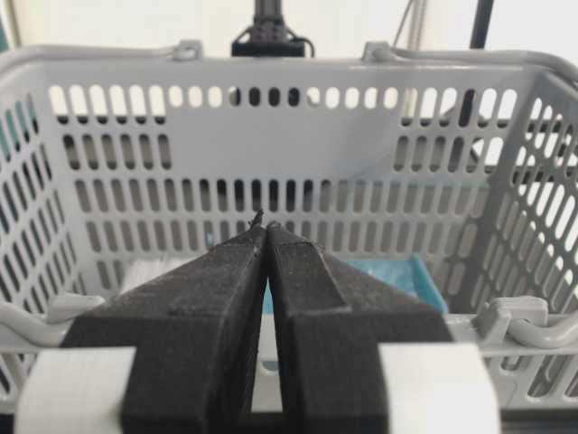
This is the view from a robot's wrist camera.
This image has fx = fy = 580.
**Question:** Tell which is farther away: the spot at pixel [396, 275] or pixel [332, 231].
**Answer:** pixel [332, 231]

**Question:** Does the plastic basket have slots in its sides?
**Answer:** Yes, its sides are covered with rows of slots.

**Question:** how much deeper in the frame is pixel [442, 248] than pixel [495, 61]
(in cm)
**Answer:** 11.2

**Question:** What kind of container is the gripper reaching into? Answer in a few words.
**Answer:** A grey plastic basket

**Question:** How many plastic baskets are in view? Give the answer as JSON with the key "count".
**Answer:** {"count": 1}

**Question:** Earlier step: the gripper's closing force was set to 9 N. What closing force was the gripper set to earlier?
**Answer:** The gripper's closing force was set to 9 N.

